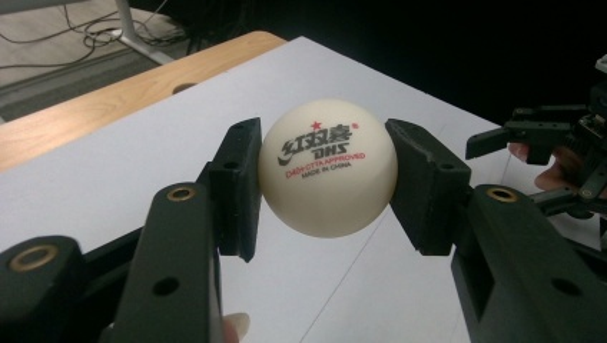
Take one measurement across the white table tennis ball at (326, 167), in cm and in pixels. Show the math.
Actual size ≈ 4.2 cm
Endpoints: (259, 167), (395, 167)
Apparent size = 395 - 259 = 136 px
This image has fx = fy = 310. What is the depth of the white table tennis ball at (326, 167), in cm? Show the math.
Depth = focal length · actual size / apparent size = 310 · 4.2 / 136 = 9.6 cm
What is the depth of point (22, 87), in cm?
135.7
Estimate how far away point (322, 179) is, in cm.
8.9
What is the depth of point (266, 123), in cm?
38.9
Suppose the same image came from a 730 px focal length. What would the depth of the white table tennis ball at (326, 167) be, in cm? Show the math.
Depth = focal length · actual size / apparent size = 730 · 4.2 / 136 = 22.5 cm
